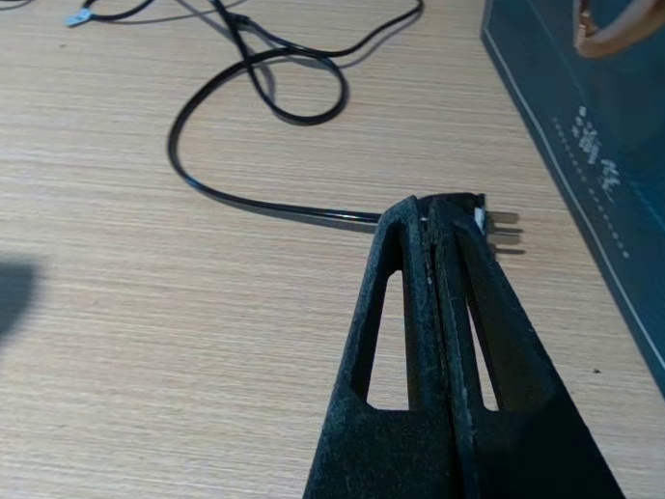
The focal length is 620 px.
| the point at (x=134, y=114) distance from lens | 13.7 inches |
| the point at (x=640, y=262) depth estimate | 9.1 inches |
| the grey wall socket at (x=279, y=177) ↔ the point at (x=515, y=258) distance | Not in frame |
